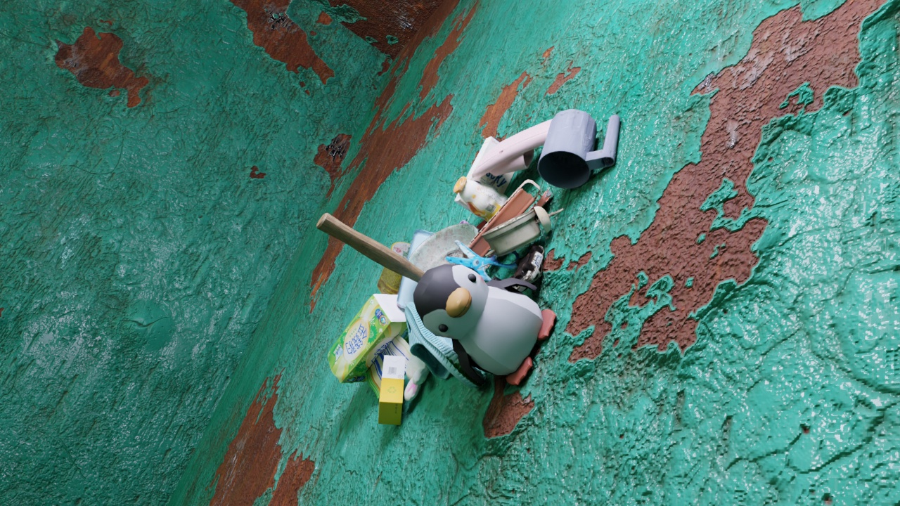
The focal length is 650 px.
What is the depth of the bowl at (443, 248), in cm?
122.8
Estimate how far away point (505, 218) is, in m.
1.09
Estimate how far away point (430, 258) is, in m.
1.28
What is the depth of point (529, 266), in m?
0.98
